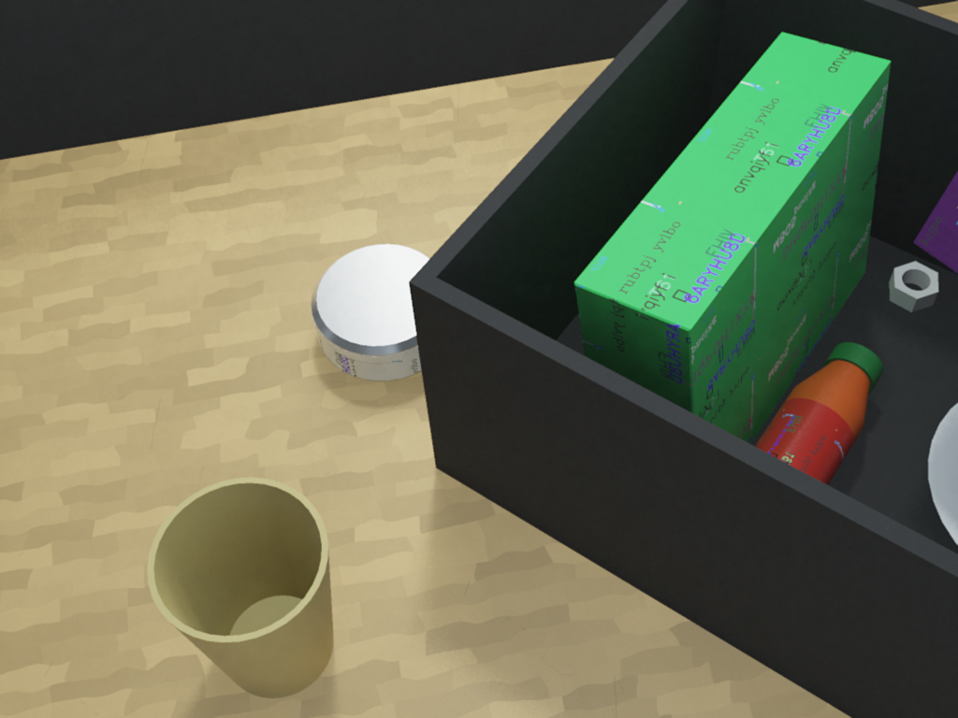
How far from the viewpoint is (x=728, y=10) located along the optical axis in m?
0.72

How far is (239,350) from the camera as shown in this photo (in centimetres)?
75.9

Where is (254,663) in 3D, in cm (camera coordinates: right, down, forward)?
(-10.4, 14.1, 57.0)

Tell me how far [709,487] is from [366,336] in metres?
0.26

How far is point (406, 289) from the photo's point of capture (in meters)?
0.74

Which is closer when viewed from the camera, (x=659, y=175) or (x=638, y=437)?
(x=638, y=437)

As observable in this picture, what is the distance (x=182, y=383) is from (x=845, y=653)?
1.346ft

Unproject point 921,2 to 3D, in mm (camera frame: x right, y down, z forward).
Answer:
(405, -327, 1125)

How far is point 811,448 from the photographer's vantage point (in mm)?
648

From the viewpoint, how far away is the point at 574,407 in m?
0.56

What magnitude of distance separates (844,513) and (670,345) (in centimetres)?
11.5

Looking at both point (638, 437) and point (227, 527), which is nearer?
point (638, 437)

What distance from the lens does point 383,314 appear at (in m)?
0.73

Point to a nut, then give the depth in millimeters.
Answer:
(916, 278), 756 millimeters

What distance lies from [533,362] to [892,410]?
26.9cm

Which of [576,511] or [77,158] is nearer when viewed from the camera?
[576,511]

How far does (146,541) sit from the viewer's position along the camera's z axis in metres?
0.69

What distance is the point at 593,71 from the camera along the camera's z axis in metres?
0.89

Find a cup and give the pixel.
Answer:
(248, 582)
